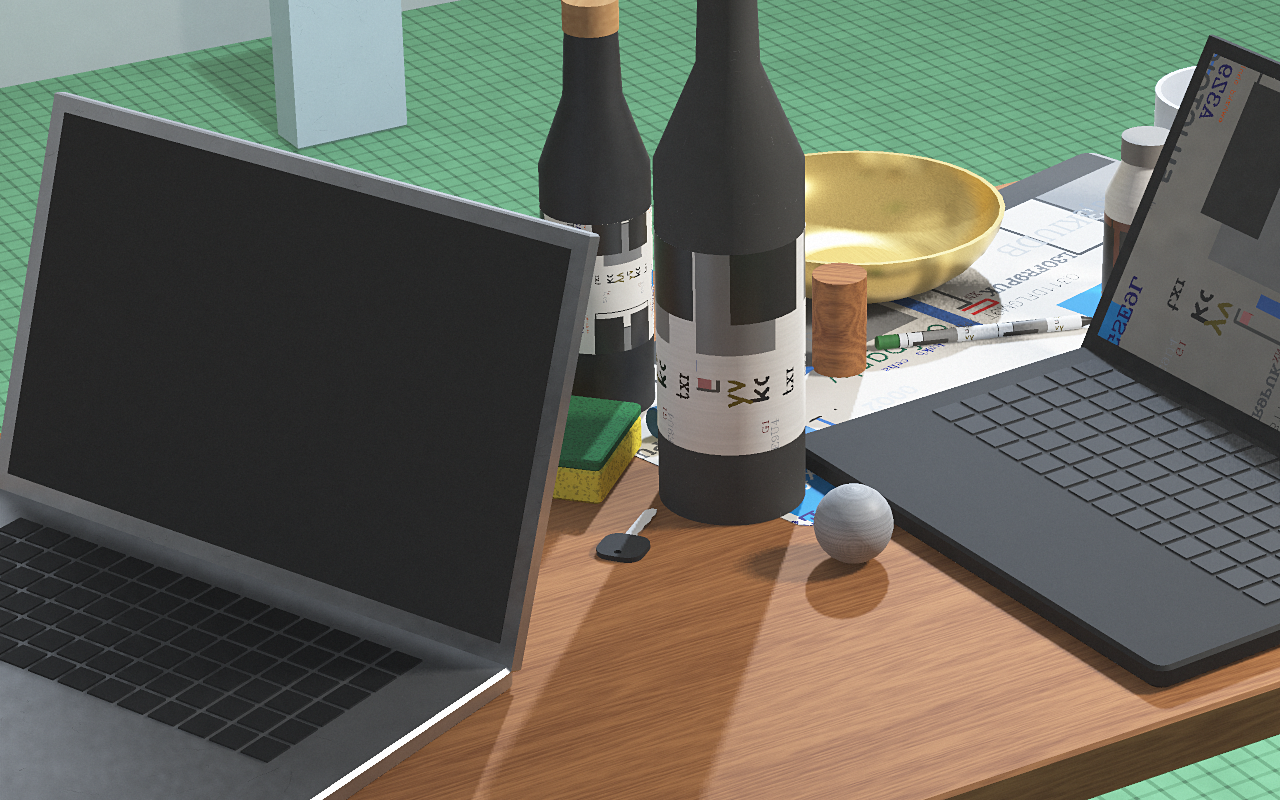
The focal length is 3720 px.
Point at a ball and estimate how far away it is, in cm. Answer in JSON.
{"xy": [853, 523], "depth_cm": 183.2}
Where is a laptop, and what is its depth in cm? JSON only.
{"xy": [267, 464], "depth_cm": 182.3}
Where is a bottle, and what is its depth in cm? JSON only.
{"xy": [605, 202], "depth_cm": 195.3}
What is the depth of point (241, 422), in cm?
183.1
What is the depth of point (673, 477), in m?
1.900
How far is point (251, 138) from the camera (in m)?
4.357
